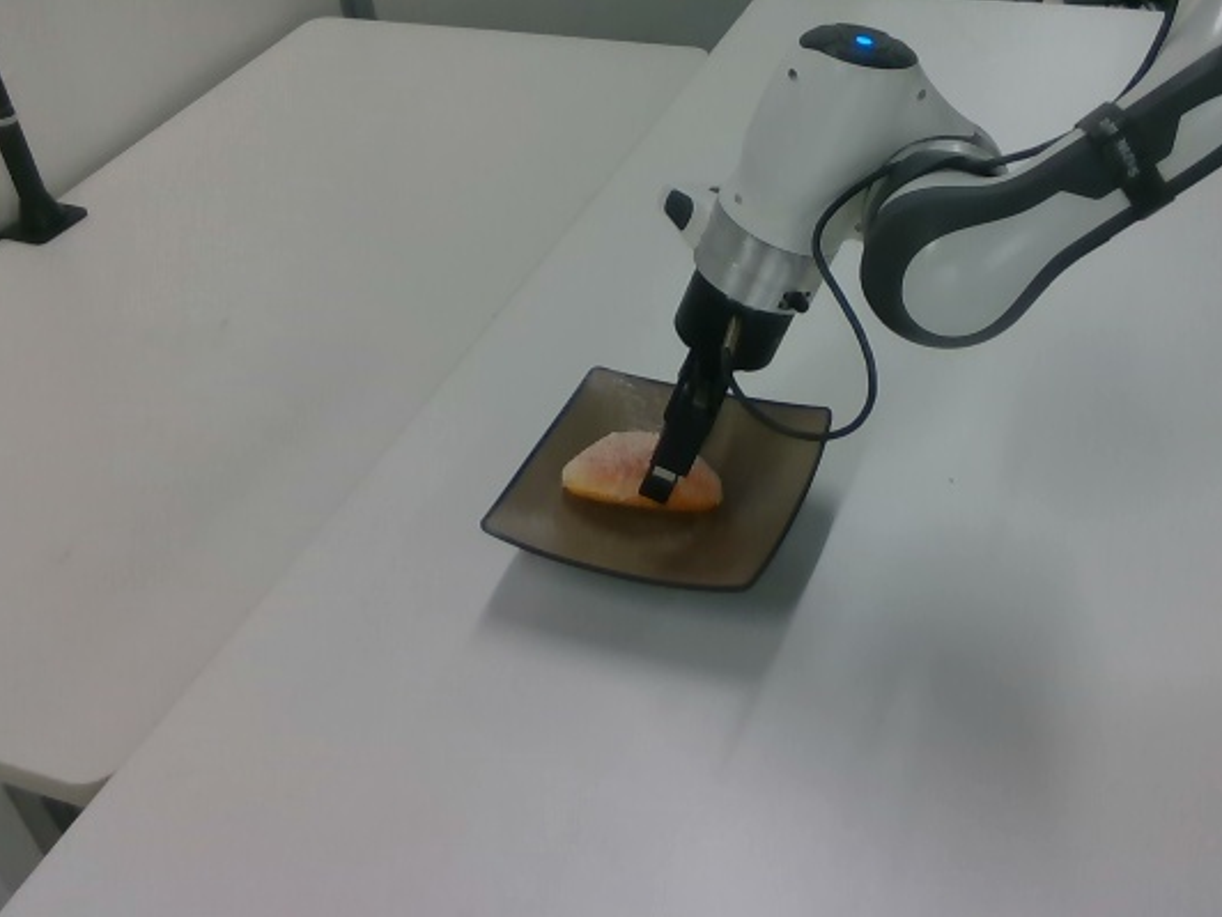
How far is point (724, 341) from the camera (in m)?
0.925
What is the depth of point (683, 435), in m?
0.931
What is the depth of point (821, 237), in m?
0.881
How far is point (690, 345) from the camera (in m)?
0.939
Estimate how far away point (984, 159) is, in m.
0.846
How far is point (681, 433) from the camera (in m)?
0.932
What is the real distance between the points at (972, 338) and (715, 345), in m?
0.187
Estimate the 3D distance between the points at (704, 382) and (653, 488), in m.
0.088
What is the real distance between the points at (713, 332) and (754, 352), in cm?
3.2
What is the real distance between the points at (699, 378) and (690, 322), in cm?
3.8
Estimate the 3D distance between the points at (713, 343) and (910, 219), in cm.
18.9
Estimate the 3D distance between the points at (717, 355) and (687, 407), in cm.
4.1
